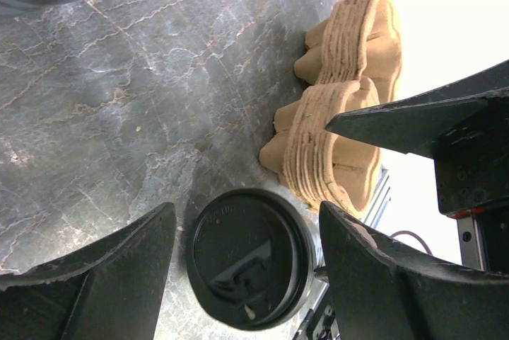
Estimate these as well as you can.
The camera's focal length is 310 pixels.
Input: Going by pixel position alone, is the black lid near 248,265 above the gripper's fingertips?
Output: No
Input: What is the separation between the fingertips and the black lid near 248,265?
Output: Around 5.3 cm
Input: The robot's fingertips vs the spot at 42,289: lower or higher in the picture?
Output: Higher
